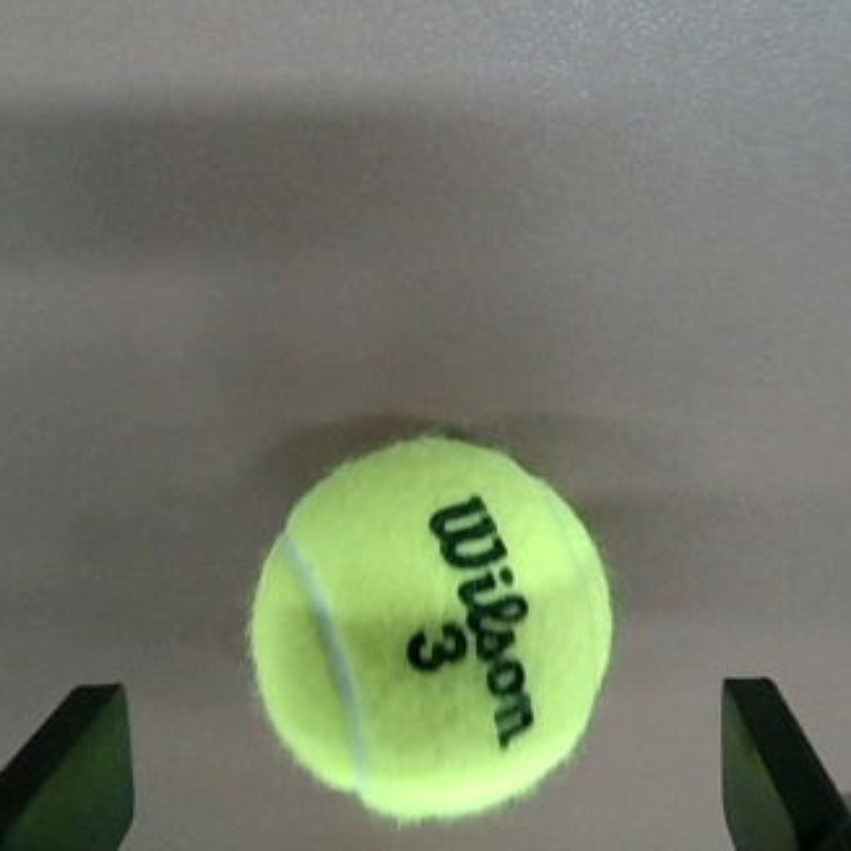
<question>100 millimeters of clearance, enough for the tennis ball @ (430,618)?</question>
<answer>yes</answer>
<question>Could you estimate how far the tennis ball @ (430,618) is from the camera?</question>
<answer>0.168 meters</answer>
